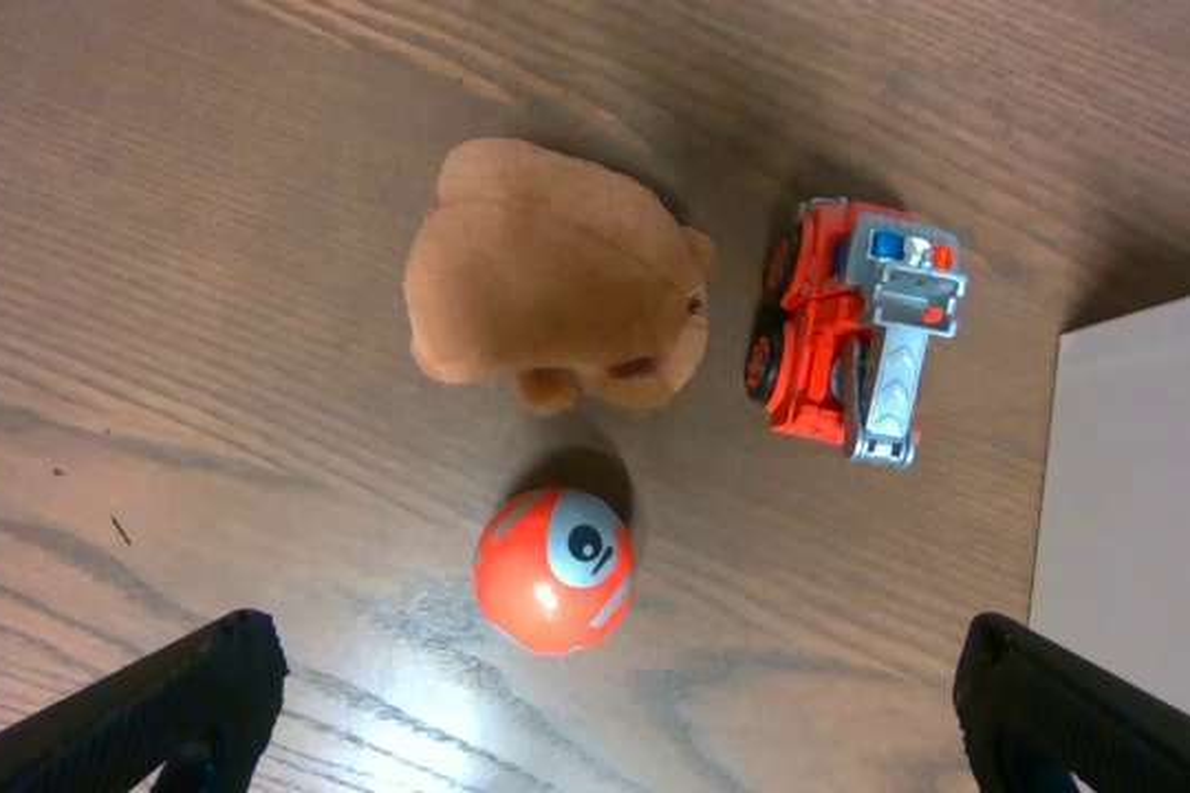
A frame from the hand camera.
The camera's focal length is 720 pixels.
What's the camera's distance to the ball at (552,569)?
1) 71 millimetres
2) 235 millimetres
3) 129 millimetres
2
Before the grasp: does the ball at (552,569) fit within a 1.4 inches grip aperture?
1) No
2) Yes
1
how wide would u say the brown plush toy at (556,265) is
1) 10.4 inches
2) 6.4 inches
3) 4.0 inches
3
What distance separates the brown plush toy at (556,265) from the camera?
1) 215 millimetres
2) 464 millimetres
1
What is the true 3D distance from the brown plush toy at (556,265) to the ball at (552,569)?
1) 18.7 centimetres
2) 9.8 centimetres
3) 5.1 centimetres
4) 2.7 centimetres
2
